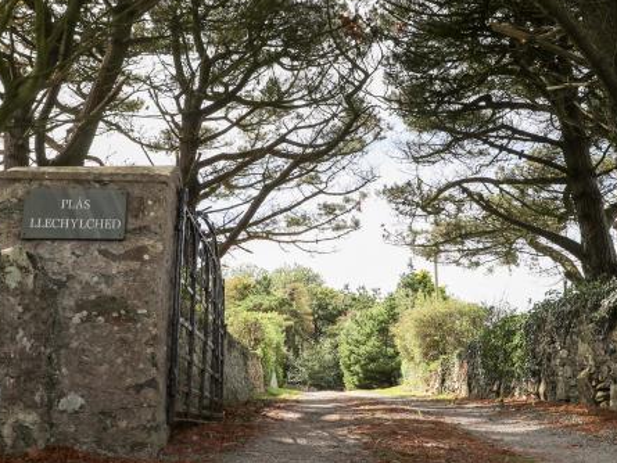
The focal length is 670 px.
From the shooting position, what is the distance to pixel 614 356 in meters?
7.74

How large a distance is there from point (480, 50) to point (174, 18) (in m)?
4.55

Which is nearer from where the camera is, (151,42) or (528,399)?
(151,42)

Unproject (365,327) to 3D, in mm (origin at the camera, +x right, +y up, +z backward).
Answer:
(2663, -4455, -31273)

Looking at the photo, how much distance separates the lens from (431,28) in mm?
9641

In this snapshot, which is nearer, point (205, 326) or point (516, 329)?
point (205, 326)

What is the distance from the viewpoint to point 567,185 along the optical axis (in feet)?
38.4

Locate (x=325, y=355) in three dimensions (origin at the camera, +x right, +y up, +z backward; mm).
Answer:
(965, -6980, -38212)

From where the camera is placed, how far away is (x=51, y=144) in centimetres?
974

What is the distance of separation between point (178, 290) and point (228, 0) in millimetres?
4929

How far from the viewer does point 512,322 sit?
13.3 m

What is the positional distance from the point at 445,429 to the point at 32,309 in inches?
178

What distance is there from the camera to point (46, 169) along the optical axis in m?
5.33

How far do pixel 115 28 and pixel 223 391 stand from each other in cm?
513

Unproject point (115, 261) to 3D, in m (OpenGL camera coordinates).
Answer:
(-1.47, -0.22, -5.18)

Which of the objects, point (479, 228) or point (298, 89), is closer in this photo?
point (298, 89)

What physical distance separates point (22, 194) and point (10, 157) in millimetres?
2797

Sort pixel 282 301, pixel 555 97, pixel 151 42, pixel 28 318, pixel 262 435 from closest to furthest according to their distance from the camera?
pixel 28 318
pixel 262 435
pixel 151 42
pixel 555 97
pixel 282 301

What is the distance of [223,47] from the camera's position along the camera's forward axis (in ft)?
33.4

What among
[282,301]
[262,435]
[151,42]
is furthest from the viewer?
[282,301]

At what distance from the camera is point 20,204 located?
529 cm

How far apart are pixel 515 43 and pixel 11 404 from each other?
8346mm

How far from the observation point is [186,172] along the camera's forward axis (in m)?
9.79
